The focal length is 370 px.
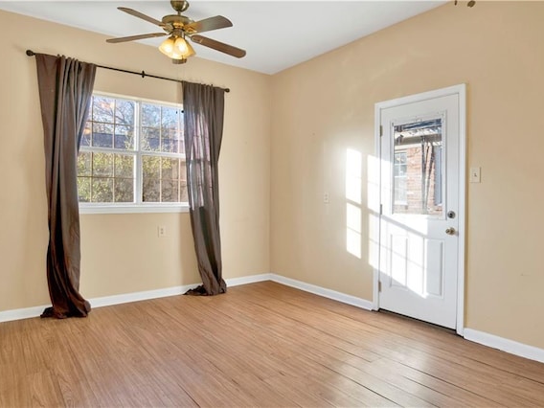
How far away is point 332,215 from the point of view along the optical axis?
4.40 metres

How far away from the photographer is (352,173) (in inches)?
162

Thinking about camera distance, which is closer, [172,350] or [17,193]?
[172,350]

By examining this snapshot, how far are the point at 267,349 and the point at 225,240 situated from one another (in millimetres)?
2190

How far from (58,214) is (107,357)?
1617mm

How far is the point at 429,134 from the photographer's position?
133 inches

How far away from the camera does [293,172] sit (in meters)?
4.96

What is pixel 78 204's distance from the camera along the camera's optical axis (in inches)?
147

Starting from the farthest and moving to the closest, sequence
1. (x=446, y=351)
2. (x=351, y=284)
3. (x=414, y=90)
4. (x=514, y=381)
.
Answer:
(x=351, y=284) → (x=414, y=90) → (x=446, y=351) → (x=514, y=381)

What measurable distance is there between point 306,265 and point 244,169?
1564 millimetres

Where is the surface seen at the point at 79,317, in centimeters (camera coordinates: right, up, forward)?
(-187, -111, 361)

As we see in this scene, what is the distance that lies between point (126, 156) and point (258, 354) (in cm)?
269

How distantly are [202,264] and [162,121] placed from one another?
1.81 meters

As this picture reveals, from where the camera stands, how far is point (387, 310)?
3.75 metres

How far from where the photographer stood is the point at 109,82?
401cm

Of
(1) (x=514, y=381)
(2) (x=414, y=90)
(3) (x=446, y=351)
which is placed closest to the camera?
(1) (x=514, y=381)

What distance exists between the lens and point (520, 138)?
9.03ft

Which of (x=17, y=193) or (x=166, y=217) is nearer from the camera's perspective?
(x=17, y=193)

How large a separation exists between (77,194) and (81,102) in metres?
0.95

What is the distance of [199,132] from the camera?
178 inches

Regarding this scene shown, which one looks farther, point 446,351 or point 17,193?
point 17,193

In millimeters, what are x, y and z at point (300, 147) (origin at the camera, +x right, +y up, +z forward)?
(375, 754, 4838)

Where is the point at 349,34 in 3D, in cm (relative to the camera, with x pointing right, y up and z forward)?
(82, 181, 390)
